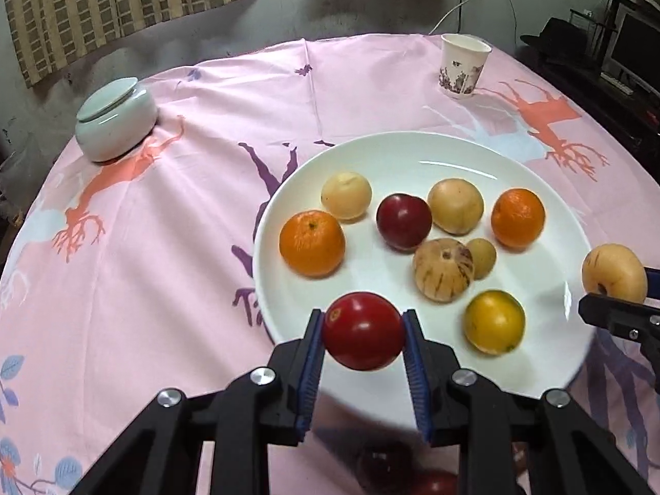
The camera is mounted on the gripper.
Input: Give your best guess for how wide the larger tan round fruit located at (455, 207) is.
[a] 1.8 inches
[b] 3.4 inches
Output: a
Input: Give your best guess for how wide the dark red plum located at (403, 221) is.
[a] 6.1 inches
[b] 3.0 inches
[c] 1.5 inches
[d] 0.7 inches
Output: c
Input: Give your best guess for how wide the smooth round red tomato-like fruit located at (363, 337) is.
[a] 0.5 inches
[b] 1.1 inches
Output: b
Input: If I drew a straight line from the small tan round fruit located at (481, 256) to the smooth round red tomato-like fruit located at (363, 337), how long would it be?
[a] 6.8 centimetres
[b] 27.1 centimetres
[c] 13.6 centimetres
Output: c
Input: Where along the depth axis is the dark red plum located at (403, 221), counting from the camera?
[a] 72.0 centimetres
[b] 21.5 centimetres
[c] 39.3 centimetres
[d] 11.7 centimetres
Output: b
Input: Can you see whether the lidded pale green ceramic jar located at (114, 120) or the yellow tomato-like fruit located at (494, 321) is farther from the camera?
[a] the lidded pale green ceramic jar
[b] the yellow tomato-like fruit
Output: a
